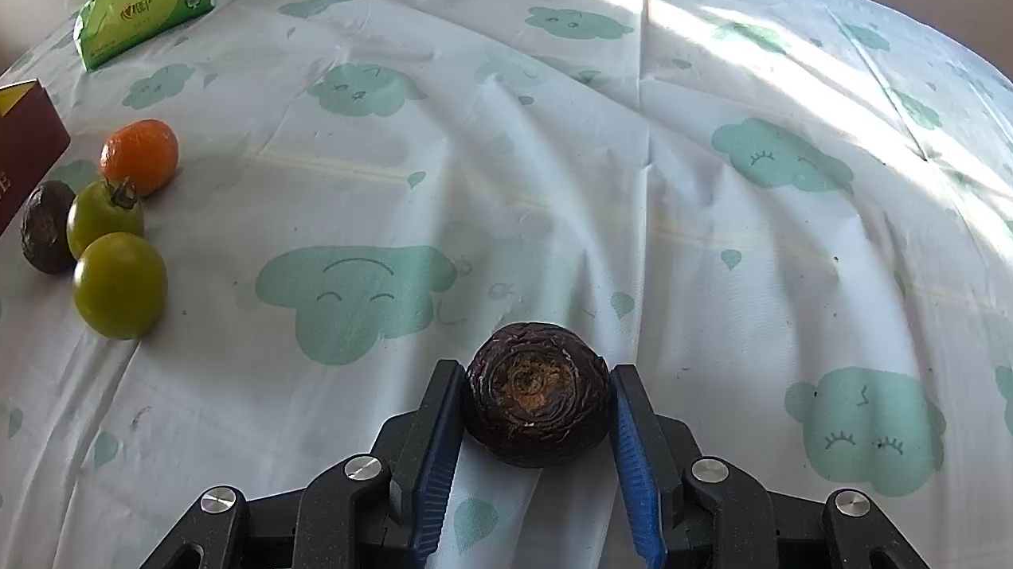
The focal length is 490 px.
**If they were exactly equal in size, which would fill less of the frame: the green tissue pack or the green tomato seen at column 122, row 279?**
The green tissue pack

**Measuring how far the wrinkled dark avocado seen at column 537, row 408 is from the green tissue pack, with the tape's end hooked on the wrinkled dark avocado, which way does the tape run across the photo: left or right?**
Left

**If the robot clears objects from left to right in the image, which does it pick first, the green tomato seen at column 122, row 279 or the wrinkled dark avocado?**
The green tomato

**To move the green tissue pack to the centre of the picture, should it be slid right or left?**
Right

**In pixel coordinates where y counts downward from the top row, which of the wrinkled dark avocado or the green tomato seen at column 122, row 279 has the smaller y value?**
The green tomato

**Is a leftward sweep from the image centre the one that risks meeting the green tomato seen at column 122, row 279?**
Yes

